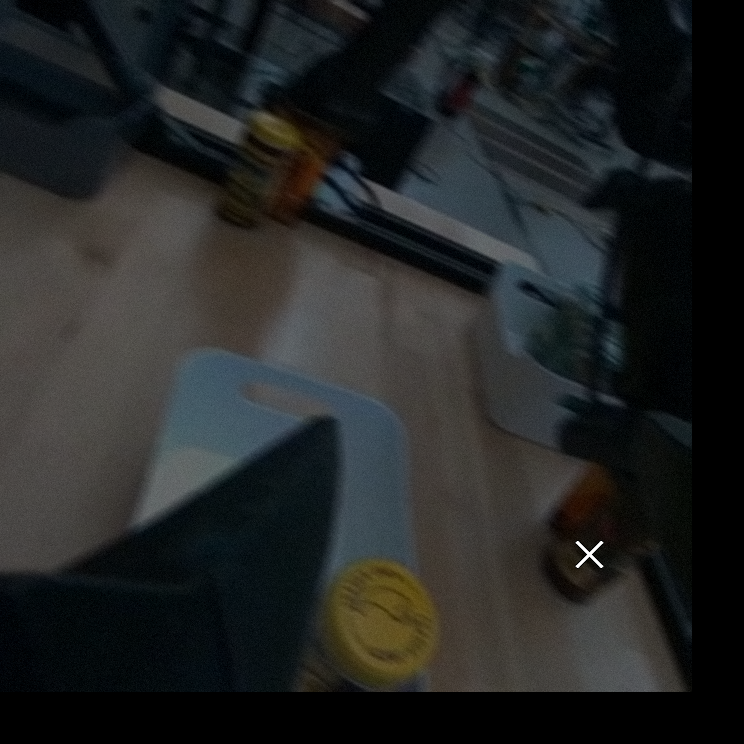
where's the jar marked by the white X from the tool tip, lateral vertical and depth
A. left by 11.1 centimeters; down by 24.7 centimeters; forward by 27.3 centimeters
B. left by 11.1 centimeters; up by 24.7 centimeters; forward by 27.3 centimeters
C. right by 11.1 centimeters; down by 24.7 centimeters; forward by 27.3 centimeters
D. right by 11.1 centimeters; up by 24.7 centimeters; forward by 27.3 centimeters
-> C
